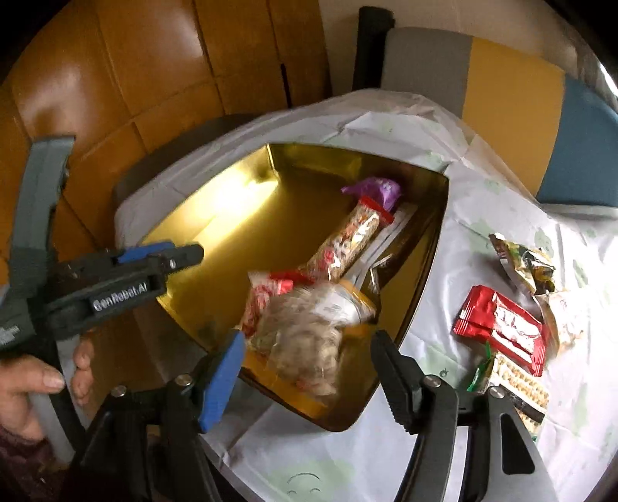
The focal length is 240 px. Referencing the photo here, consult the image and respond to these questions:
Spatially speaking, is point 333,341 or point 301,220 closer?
point 333,341

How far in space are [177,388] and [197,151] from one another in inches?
24.05

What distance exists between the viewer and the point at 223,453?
0.136m

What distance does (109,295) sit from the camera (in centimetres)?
8.3

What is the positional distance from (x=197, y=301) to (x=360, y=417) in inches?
7.40

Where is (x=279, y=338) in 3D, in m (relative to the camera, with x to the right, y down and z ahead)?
(-0.018, 0.045, 0.152)

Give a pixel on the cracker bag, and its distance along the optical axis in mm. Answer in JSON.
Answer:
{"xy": [309, 340], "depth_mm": 146}

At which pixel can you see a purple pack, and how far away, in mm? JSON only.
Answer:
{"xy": [373, 191], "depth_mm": 244}

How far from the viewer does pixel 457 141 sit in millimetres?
557

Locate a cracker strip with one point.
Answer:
(518, 386)

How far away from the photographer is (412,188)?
257 millimetres

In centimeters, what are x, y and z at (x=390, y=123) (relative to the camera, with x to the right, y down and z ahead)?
(19.9, -34.8, 46.1)

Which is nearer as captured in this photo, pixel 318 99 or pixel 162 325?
pixel 162 325

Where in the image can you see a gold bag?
(529, 263)

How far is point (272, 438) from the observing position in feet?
0.467

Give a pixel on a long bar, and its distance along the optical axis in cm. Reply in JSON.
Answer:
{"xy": [348, 239], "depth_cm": 21.1}

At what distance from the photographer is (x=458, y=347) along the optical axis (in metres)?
0.166

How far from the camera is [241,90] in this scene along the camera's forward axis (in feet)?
2.694

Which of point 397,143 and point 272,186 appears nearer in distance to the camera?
point 272,186

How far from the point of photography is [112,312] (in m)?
0.085

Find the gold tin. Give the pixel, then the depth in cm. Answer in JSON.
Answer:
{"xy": [216, 232], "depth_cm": 28.9}

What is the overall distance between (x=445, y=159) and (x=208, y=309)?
1.438 feet

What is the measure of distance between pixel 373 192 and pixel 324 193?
3.08 inches
